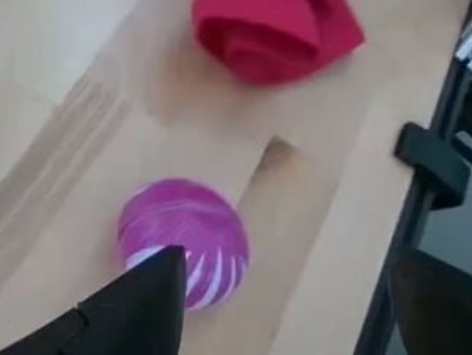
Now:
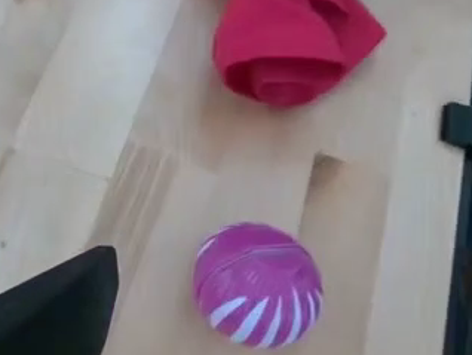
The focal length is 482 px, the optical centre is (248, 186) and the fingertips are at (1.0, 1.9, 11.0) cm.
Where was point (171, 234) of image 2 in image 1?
[109, 174]
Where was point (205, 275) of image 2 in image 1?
[132, 218]
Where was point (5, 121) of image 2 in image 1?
out of view
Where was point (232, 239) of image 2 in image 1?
[167, 190]
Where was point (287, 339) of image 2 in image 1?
[200, 300]
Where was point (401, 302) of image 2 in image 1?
[322, 297]
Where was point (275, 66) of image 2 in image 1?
[251, 34]
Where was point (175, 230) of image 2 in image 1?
[114, 171]
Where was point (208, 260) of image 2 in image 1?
[139, 204]
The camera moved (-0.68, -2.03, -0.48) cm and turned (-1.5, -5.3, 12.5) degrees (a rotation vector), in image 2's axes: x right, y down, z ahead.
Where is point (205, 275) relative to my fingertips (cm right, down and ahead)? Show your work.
In image 1: (132, 218)
Lens distortion: small
With the camera's turn undone = (132, 218) rotated by (1.5, 5.3, -12.5) degrees = (186, 224)
Disparity in y = 224 - 275 = -51 px
Pixels from centre = 224 - 186 = 38 px
Depth = (focal length * move down - pixels from centre * move ahead) / disparity = (482 * (-2.03) - 38 * (-0.48)) / (-51) = (-978.46 - (-18.24)) / (-51) = -960.22 / (-51) = 18.8 cm
Right of the camera = (x - centre x) * depth / focal length = (205 - 248) * 18.8 / 482 = -1.7 cm
Down from the camera = (y - centre y) * depth / focal length = (275 - 186) * 18.8 / 482 = 3.5 cm
From the fingertips = (right, down, depth) - fingertips = (-1.7, 3.5, 18.8) - (1.0, 1.9, 11.0) = (-2.7, 1.6, 7.8) cm
Between the fingers? no
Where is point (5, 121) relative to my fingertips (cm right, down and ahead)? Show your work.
In image 1: out of view, so can't triangulate
Depth: about 21.7 cm
Right of the camera: about -11.1 cm
Down from the camera: about -3.0 cm
From the fingertips = (right, down, depth) - fingertips = (-11.1, -3.0, 21.7) - (1.0, 1.9, 11.0) = (-12.1, -4.9, 10.7) cm
Between the fingers? no
